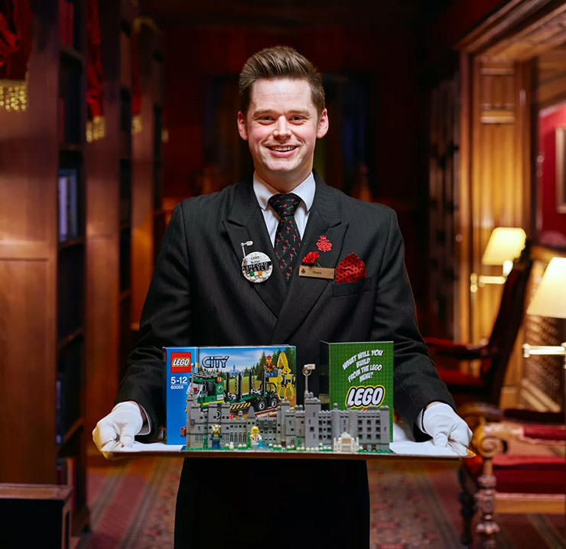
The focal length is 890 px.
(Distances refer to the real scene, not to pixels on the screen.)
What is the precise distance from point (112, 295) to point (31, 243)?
175 centimetres

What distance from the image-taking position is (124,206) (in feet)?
19.8

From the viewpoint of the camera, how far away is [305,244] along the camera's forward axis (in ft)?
6.13

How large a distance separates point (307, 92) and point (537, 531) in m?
3.14

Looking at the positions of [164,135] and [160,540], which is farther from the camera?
[164,135]

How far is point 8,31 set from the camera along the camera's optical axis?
3254 mm

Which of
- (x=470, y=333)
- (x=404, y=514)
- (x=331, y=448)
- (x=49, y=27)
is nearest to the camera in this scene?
(x=331, y=448)

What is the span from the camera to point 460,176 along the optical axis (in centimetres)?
669

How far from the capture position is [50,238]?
3650mm

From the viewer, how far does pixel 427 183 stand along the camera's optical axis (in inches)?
342

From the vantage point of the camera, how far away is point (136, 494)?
15.6ft

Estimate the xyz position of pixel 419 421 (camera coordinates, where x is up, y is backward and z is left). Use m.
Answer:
(-0.28, -1.71, -0.26)

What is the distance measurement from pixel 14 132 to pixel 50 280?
2.05 feet

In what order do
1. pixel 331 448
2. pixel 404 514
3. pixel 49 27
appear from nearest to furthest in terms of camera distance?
pixel 331 448, pixel 49 27, pixel 404 514

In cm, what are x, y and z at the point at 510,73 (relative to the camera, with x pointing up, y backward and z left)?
(147, -652, -166)

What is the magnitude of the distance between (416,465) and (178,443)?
4010 millimetres

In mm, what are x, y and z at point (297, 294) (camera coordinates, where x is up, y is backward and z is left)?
(-41, -1824, -29)

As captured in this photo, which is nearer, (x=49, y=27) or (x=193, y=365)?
(x=193, y=365)

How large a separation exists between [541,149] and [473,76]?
7552 mm

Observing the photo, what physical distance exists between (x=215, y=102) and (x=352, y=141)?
1.45m

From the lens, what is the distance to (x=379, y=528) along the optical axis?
425 centimetres

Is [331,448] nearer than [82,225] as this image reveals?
Yes

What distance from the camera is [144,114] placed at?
7238 millimetres
